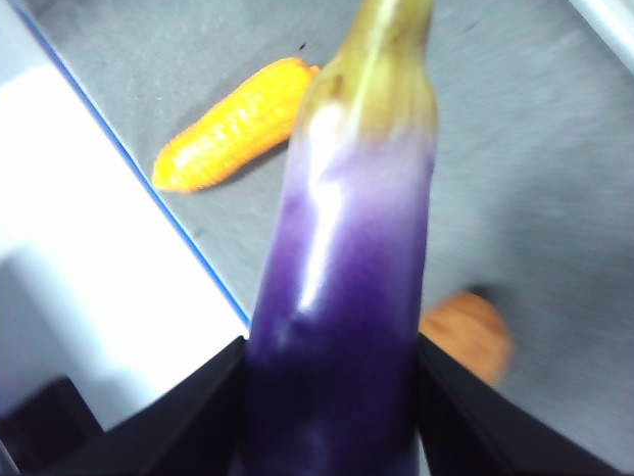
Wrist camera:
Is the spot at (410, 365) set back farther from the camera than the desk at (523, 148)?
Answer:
no
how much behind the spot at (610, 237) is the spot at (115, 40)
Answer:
In this image, the spot at (115, 40) is behind the spot at (610, 237) by roughly 5.5 cm.
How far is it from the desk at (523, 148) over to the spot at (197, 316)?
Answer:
Going straight from the desk at (523, 148) to the spot at (197, 316) covers 25.7 cm.
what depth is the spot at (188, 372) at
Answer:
From the viewpoint of this photo, the spot at (188, 372) is 33.5 cm away.
